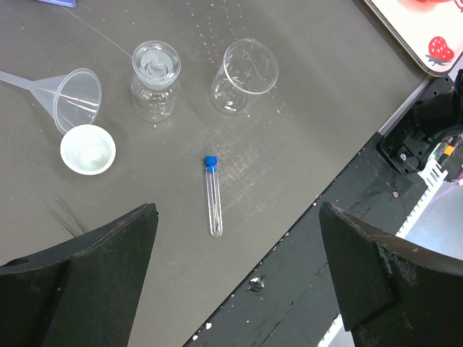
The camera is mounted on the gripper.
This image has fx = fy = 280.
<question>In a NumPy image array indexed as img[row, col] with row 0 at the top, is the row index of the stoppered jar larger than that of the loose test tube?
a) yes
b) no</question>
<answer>b)</answer>
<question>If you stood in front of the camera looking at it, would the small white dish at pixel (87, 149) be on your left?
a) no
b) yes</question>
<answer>a)</answer>
